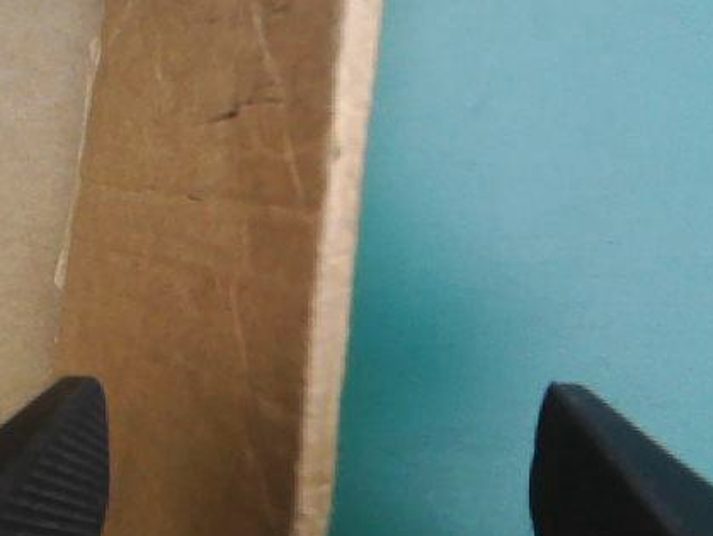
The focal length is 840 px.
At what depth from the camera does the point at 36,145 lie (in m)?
0.200

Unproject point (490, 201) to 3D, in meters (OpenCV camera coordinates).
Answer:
(0.033, -0.016, 0.208)

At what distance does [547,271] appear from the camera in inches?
8.24

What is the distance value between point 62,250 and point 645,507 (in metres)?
0.154

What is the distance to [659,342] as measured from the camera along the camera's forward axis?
21.0 cm

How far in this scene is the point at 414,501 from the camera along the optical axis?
213mm

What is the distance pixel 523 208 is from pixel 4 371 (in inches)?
5.25

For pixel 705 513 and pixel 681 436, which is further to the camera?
pixel 681 436

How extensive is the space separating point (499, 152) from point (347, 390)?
0.229 ft

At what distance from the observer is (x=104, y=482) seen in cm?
12.1

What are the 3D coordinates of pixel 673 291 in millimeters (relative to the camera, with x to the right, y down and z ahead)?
(76, 6, 210)

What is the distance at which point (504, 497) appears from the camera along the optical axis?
0.213 metres

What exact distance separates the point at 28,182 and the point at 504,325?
0.122 metres

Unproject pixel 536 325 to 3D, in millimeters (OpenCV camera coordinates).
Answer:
(44, 14, 210)

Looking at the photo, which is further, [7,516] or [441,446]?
[441,446]

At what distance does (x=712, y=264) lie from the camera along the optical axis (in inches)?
8.24

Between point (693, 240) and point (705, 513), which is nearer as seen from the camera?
point (705, 513)

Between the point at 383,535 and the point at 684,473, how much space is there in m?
0.128

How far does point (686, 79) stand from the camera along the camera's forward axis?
0.676ft

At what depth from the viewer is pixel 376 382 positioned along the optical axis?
8.32 inches
